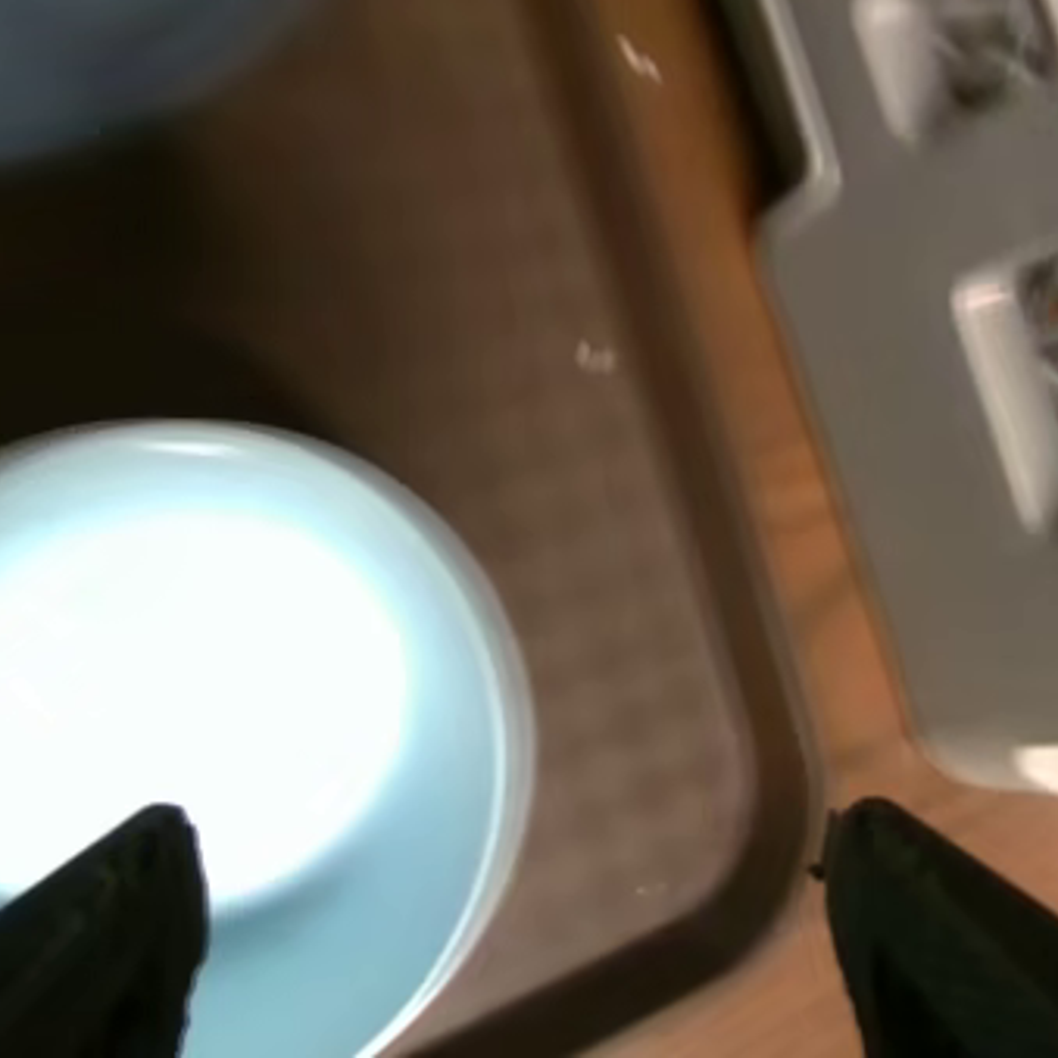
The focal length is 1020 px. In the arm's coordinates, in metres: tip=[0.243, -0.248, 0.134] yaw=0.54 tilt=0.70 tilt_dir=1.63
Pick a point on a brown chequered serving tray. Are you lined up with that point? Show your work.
Brown chequered serving tray: pixel (323, 263)
Where the gripper would land, going straight down: (274, 741)
Gap right in the image ≈ 0.007 m
Gap up in the image ≈ 0.110 m
Image right, in the arm's axes = (cos(yaw), sin(yaw)) = (cos(0.54), sin(0.54)) = (0.858, 0.514)
Image up, in the arm's axes = (-sin(yaw), cos(yaw)) = (-0.514, 0.858)
Move = gap right * image right + gap up * image up = 0.007 * (0.858, 0.514) + 0.110 * (-0.514, 0.858) = (-0.051, 0.098) m
New position = tip + move = (0.243, -0.248) + (-0.051, 0.098) = (0.192, -0.150) m
Length of the move = sqrt((-0.051)^2 + 0.098^2) = 0.110 m
Lined up (within 0.02 m)? 0.110 >= 0.02, so no
